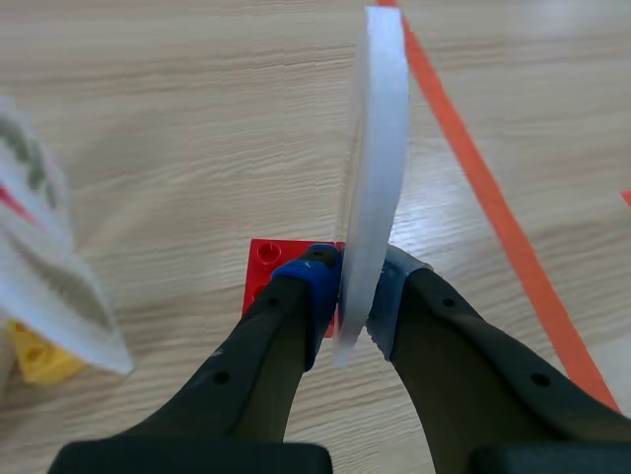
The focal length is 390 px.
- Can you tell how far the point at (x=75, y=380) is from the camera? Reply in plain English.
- 18.6 centimeters or so.
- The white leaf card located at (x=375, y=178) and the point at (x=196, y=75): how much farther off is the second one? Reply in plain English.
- 19.6 centimeters, approximately.
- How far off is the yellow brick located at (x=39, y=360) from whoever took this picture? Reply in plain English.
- The yellow brick located at (x=39, y=360) sits about 17.0 centimeters away.
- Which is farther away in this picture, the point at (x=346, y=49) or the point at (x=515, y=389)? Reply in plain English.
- The point at (x=346, y=49), by depth.
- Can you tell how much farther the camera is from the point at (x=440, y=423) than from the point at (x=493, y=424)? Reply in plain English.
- It's 2.3 centimeters farther away.
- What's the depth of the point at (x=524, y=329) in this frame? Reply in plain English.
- Its depth is about 22.7 centimeters.
